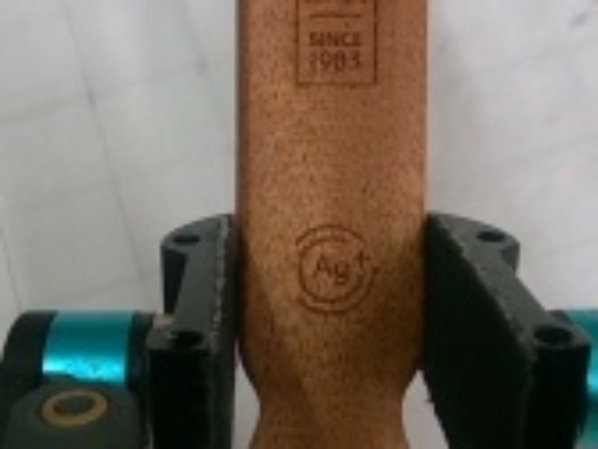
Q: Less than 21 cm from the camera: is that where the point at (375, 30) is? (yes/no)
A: Yes.
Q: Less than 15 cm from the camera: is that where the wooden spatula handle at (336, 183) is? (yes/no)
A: Yes.
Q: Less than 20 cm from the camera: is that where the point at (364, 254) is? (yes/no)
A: Yes.
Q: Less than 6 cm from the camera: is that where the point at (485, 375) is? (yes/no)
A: No.
